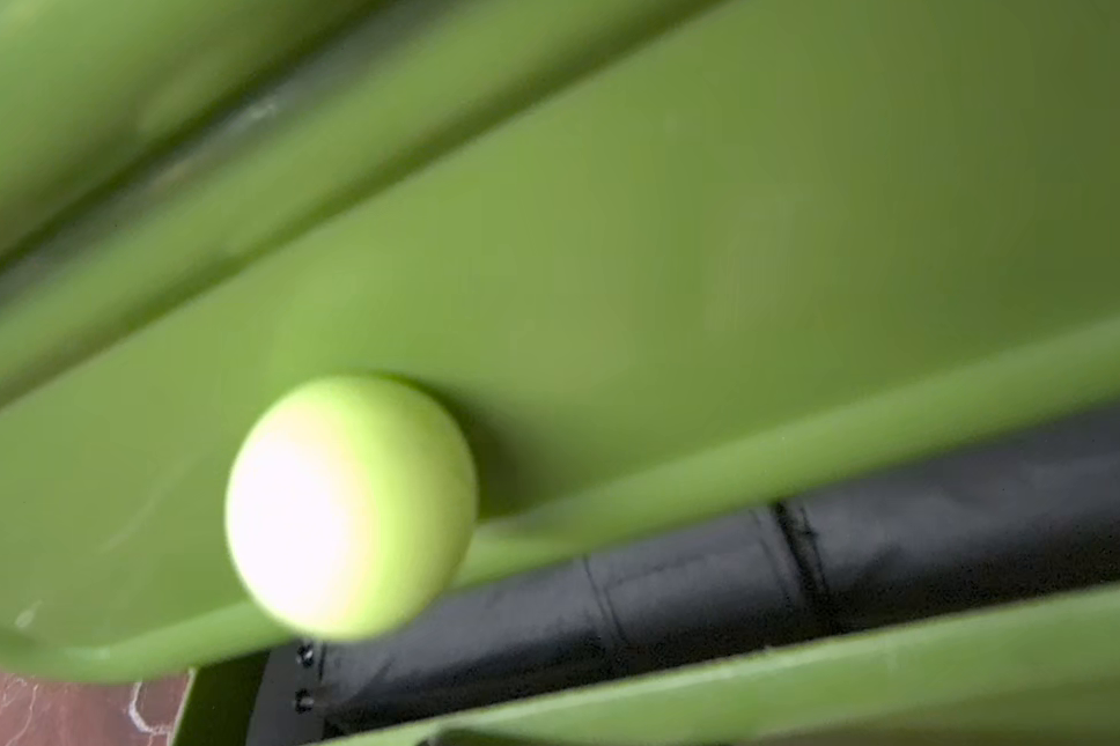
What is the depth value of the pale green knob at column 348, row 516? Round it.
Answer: 6cm
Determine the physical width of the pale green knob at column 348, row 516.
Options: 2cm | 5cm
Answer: 2cm
